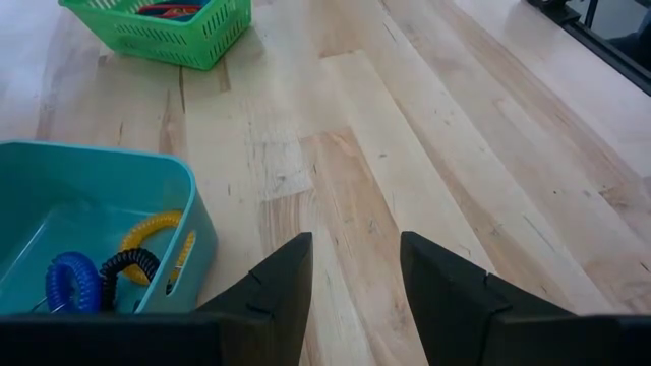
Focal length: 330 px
Say whether the arm needs to shift left or right to align with the teal bin located at (92, 234). Reply in plain English.

Left!

How far in front of the end effector tip, along its axis, is the teal bin located at (92, 234)? Reply in plain English.

About 0.101 metres.

